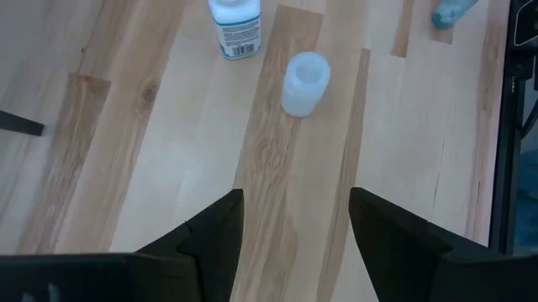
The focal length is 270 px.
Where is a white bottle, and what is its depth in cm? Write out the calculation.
Location: (304, 82)
Opposite edges: (284, 77), (325, 91)
Size in pixels = sqrt((325 - 284)^2 + (91 - 77)^2) = 43 px
True size ≈ 3.1 cm
Distance from the camera = focal length * true size / size in pixels = 270 * 3.1 / 43 = 19.5 cm
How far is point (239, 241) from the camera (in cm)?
9.5
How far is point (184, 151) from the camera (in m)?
0.24
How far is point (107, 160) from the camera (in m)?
0.24
